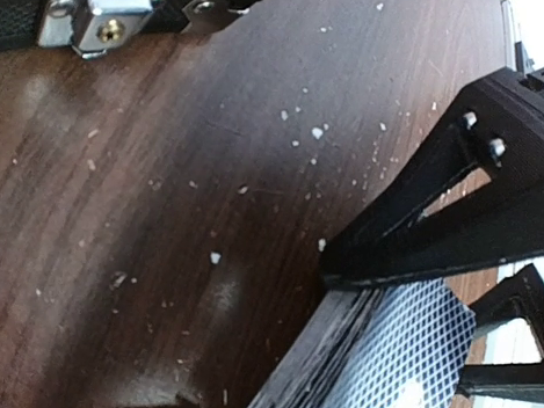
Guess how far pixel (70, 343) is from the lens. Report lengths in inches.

3.0 inches

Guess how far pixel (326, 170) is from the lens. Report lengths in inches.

5.4 inches

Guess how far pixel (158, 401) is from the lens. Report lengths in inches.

3.4 inches

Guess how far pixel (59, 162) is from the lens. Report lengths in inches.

3.2 inches

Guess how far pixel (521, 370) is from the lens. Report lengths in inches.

4.4 inches

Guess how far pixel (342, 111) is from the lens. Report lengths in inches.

5.9 inches

